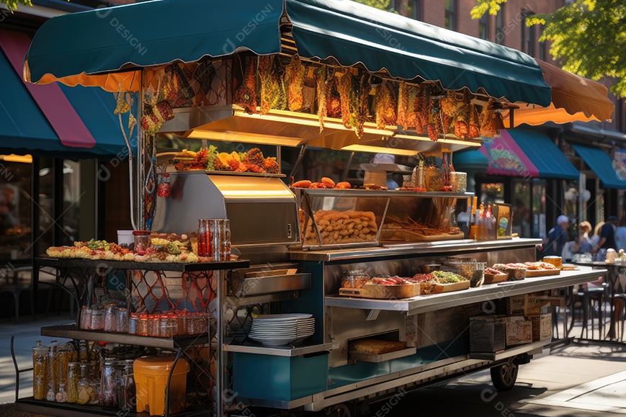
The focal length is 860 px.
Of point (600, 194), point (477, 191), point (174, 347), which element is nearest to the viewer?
point (174, 347)

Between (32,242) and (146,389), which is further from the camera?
(32,242)

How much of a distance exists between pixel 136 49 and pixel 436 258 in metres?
3.84

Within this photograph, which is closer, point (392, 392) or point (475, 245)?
point (392, 392)

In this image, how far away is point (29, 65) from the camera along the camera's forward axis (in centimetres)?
763

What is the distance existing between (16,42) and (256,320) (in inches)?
371

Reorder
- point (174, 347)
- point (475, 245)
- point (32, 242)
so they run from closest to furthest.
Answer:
point (174, 347) → point (475, 245) → point (32, 242)

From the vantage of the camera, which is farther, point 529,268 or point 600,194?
point 600,194

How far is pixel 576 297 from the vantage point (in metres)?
17.2

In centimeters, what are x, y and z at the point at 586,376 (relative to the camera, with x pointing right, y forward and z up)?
(342, 1068, -210)

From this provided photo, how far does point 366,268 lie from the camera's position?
301 inches

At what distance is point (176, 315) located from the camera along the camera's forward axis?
652 centimetres

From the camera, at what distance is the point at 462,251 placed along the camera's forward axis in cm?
937

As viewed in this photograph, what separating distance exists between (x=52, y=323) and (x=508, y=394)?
761 cm

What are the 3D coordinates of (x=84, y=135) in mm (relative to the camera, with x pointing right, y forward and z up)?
(-3628, 13610, 1167)

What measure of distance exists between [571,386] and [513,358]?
2.58 ft

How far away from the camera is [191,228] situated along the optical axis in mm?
7039

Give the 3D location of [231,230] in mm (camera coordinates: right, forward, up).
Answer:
(-645, 6776, -171)

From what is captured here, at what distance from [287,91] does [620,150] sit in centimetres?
2809

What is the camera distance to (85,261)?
6602 mm

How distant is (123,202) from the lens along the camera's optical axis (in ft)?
53.7

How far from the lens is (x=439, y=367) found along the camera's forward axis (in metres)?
8.43

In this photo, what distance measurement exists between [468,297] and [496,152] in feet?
52.7
